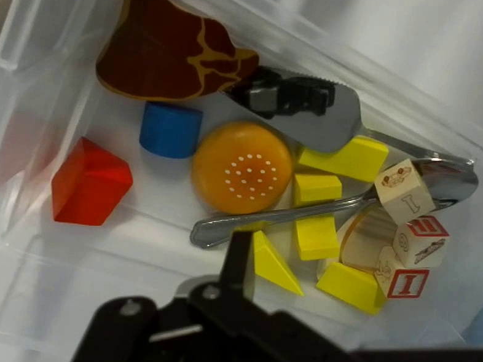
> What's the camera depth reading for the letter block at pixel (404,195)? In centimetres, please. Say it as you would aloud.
Thirty-two centimetres.
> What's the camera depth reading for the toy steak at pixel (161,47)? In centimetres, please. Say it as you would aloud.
Twenty-six centimetres.
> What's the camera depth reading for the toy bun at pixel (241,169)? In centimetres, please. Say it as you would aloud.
Thirty-one centimetres.
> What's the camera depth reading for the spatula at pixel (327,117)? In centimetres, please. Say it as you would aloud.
Thirty centimetres.
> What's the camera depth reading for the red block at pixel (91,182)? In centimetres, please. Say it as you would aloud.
Twenty-seven centimetres.
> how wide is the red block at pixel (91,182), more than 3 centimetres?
Yes.
